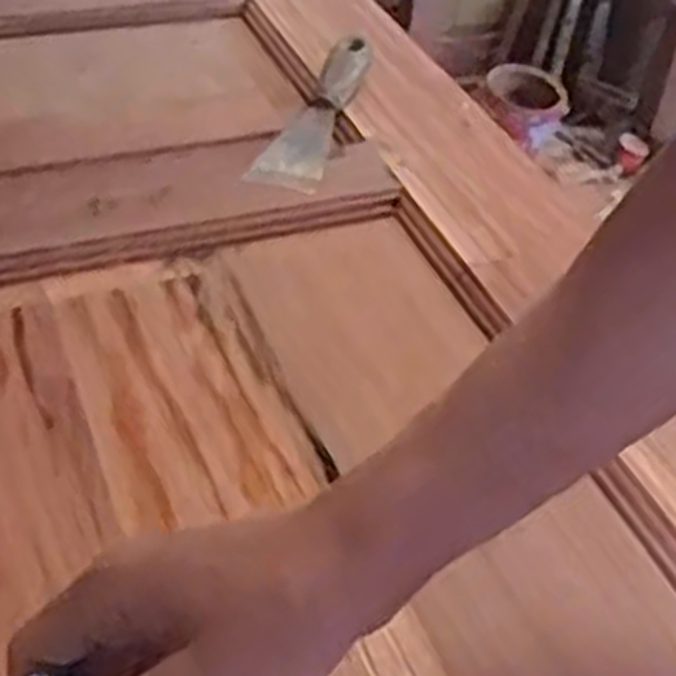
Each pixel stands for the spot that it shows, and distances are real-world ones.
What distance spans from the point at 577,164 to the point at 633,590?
2.21m

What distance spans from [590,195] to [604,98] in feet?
0.89

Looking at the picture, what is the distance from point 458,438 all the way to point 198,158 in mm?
409

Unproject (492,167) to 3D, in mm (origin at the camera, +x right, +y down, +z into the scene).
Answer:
(103, -114, 735)

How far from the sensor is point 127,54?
0.86 m

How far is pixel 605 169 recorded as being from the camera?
2.58 m

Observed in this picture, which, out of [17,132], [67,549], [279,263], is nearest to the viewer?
[67,549]

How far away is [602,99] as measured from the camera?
2604 millimetres

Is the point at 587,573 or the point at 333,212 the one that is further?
the point at 333,212

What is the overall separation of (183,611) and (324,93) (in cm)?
49.8

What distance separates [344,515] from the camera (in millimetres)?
365

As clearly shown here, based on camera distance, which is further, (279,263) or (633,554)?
(279,263)

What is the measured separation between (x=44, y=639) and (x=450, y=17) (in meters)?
2.51

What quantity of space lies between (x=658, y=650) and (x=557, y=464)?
13.5 centimetres

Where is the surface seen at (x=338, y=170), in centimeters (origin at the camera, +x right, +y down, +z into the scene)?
(0.0, -10.9, 72.3)

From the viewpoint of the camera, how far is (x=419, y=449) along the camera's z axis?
1.225ft

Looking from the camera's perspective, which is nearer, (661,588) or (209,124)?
(661,588)

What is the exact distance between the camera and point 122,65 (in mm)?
846

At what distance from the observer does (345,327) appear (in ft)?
2.31

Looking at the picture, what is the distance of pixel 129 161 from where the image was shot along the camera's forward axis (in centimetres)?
72.1

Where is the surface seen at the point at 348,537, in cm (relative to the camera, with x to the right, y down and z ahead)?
(0.4, 6.2, 36.1)

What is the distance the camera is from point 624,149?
2606 millimetres

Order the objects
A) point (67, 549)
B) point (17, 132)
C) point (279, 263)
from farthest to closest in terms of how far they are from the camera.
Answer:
point (17, 132), point (279, 263), point (67, 549)
